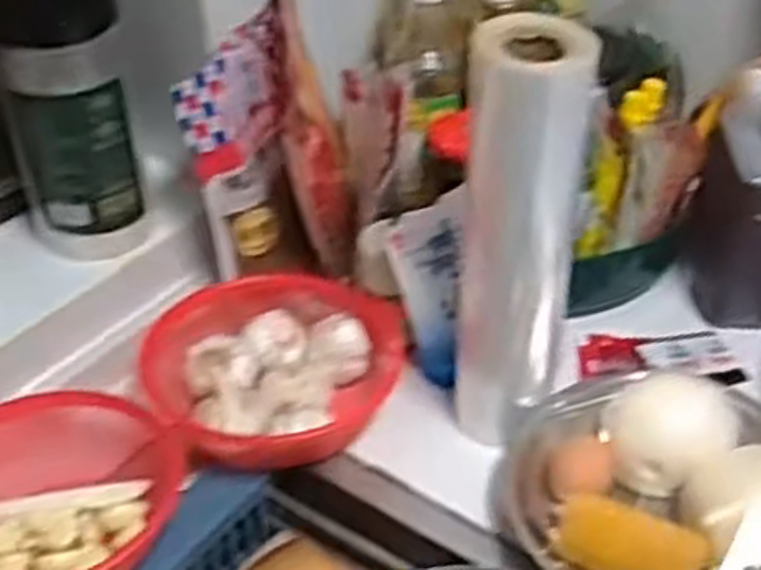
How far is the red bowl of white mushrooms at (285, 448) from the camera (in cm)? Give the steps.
Edges: (137, 368), (405, 368)
True span ≈ 19.3 cm
Apparent span = 405 - 137 = 268 px
Focal length ≈ 1100 px
Depth = focal length × true span / apparent span = 1100 × 19.3 / 268 = 79.2 cm
